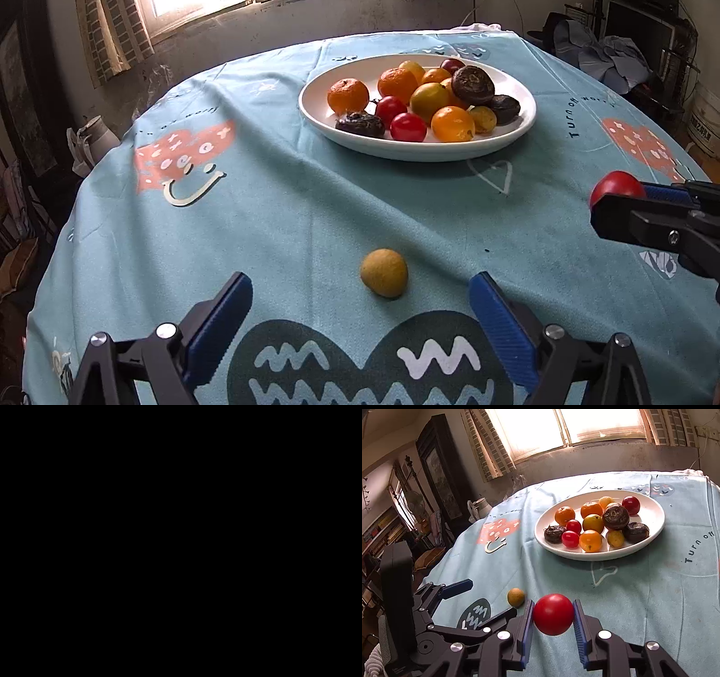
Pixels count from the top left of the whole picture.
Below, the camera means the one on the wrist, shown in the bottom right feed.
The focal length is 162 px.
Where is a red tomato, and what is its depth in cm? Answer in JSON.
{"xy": [553, 614], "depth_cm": 10.5}
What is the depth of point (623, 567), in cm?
21.3
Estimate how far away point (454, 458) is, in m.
1.136
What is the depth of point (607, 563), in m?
0.230
